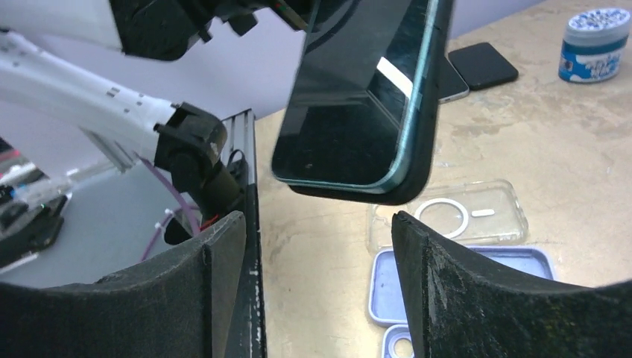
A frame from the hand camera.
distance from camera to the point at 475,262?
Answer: 8.7 centimeters
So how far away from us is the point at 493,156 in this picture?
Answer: 38.2 centimeters
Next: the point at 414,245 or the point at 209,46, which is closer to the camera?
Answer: the point at 414,245
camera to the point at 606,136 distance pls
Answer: 34.8 centimeters
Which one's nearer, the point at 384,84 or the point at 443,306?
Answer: the point at 443,306
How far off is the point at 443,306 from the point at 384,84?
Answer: 7.8 centimeters
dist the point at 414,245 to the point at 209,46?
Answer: 61.7 centimeters
